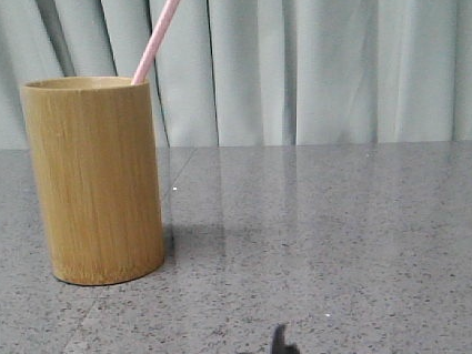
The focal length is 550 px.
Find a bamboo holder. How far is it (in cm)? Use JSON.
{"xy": [96, 179], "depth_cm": 34.5}
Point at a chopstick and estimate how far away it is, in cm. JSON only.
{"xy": [158, 36], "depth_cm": 36.7}
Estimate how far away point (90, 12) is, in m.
0.706
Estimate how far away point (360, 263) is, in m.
0.396
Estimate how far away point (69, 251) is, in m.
0.366
